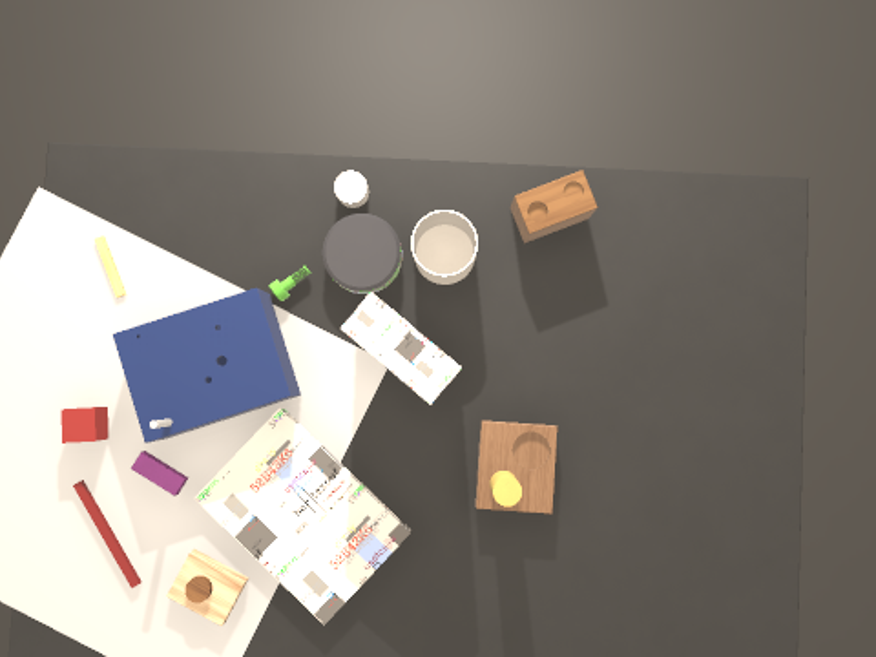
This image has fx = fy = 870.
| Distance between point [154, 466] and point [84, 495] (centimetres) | 8.3 centimeters |
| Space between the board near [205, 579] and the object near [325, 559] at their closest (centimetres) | 2.5 centimeters |
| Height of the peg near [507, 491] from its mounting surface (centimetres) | 6.4 centimeters |
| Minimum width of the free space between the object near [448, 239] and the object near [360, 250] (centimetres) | 1.3 centimeters |
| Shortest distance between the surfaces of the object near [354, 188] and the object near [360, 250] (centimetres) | 1.3 centimeters |
